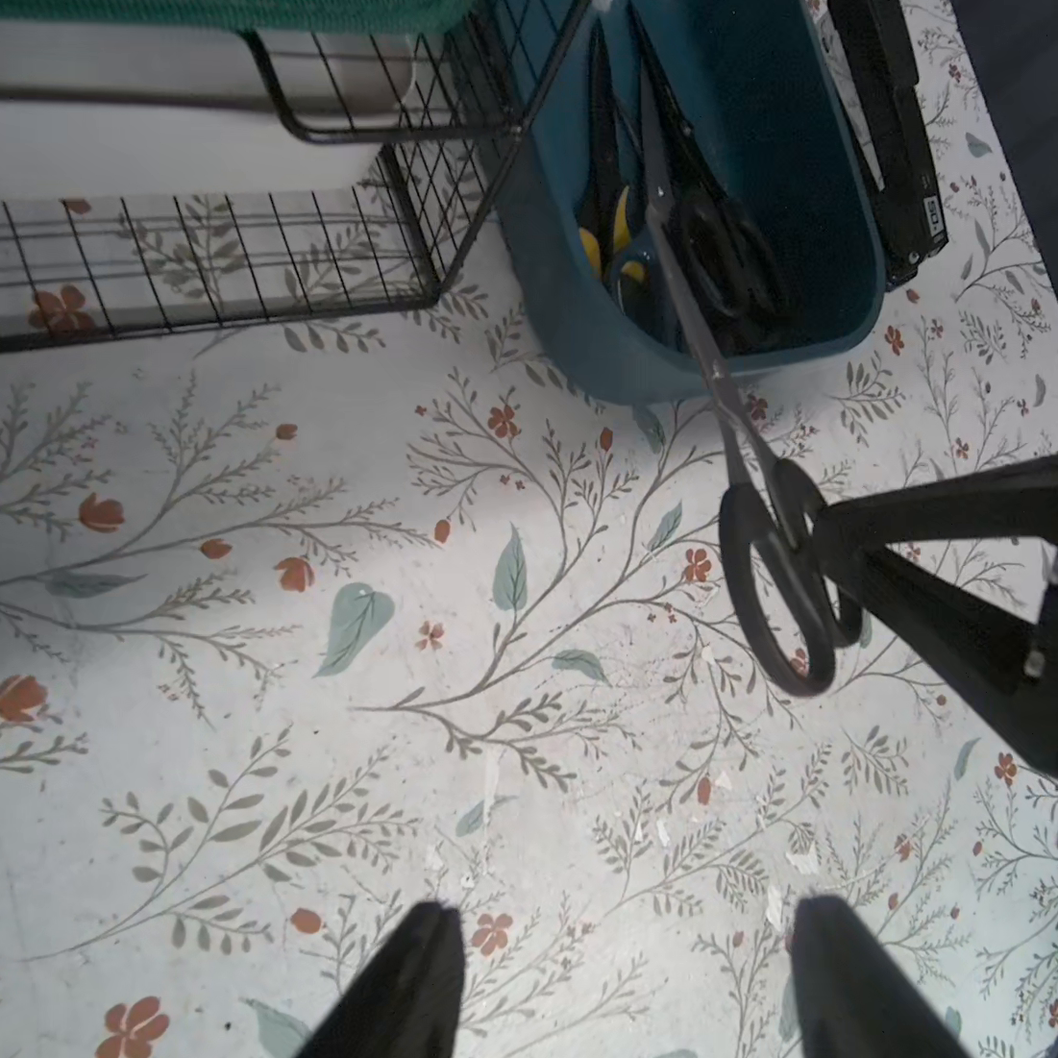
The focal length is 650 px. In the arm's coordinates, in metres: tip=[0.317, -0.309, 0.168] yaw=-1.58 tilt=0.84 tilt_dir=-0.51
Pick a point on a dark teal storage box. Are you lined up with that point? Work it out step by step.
Dark teal storage box: pixel (732, 39)
Going straight down, the gripper lands at: (415, 820)
Gap right in the image ≈ 0.124 m
Gap up in the image ≈ 0.349 m
Image right, in the arm's axes = (cos(yaw), sin(yaw)) = (cos(-1.58), sin(-1.58)) = (-0.009, -1.000)
Image up, in the arm's axes = (-sin(yaw), cos(yaw)) = (1.000, -0.009)
Move = gap right × image right + gap up × image up = 0.124 × (-0.009, -1.000) + 0.349 × (1.000, -0.009) = (0.348, -0.127) m
Target = tip + move = (0.317, -0.309) + (0.348, -0.127) = (0.665, -0.436) m
Distance to move = √(0.348² + (-0.127)²) = 0.370 m
Lined up (within 0.02 m)? 0.370 ≥ 0.02, so no
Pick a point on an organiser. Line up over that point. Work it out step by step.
Organiser: pixel (323, 227)
Going straight down, the gripper lands at: (415, 820)
Gap right in the image ≈ -0.050 m
Gap up in the image ≈ 0.199 m
Image right, in the arm's axes = (cos(yaw), sin(yaw)) = (cos(-1.58), sin(-1.58)) = (-0.009, -1.000)
Image up, in the arm's axes = (-sin(yaw), cos(yaw)) = (1.000, -0.009)
Move = gap right × image right + gap up × image up = -0.050 × (-0.009, -1.000) + 0.199 × (1.000, -0.009) = (0.199, 0.048) m
Target = tip + move = (0.317, -0.309) + (0.199, 0.048) = (0.516, -0.261) m
Distance to move = √(0.199² + 0.048²) = 0.205 m
Lined up before moving (within 0.02 m)? 0.205 ≥ 0.02, so no
